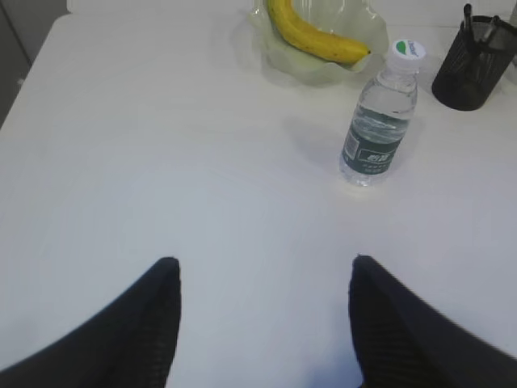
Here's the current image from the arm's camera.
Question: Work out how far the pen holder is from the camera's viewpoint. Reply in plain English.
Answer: Roughly 20.4 inches from the viewpoint.

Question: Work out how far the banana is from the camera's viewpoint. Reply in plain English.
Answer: Roughly 23.4 inches from the viewpoint.

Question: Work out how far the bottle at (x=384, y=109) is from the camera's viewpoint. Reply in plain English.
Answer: Roughly 15.4 inches from the viewpoint.

